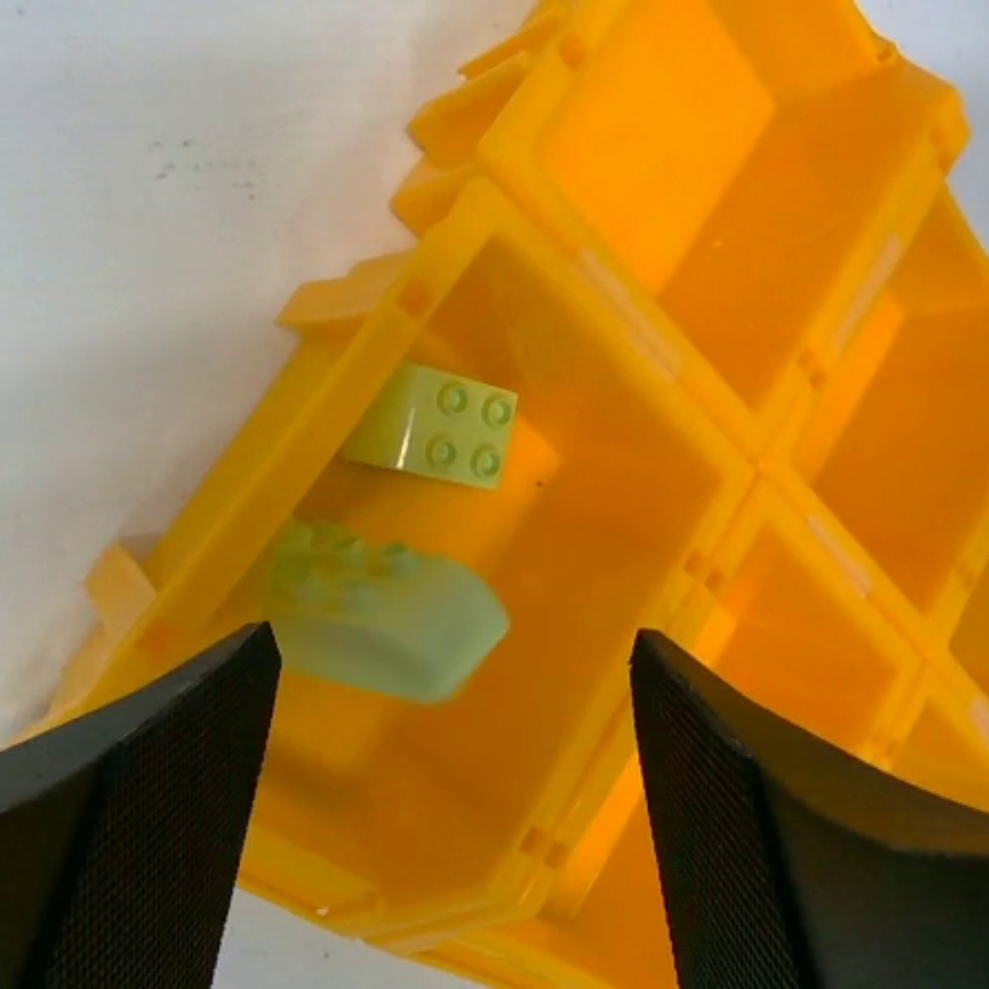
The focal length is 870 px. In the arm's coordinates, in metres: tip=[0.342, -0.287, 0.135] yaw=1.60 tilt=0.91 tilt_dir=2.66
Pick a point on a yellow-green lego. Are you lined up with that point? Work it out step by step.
Yellow-green lego: pixel (435, 422)
Where the gripper would land if lowered vertically: (309, 579)
Error right in the picture ≈ 0.052 m
Error up in the picture ≈ 0.037 m
Picture right, in the arm's axes = (cos(yaw), sin(yaw)) = (cos(1.60), sin(1.60)) = (-0.029, 1.000)
Picture up, in the arm's axes = (-sin(yaw), cos(yaw)) = (-1.000, -0.029)
Move = error right * picture right + error up * picture up = 0.052 * (-0.029, 1.000) + 0.037 * (-1.000, -0.029) = (-0.039, 0.051) m
New position = tip + move = (0.342, -0.287) + (-0.039, 0.051) = (0.303, -0.236) m
Distance to move = sqrt((-0.039)^2 + 0.051^2) = 0.064 m
Lined up (within 0.02 m)? 0.064 >= 0.02, so no
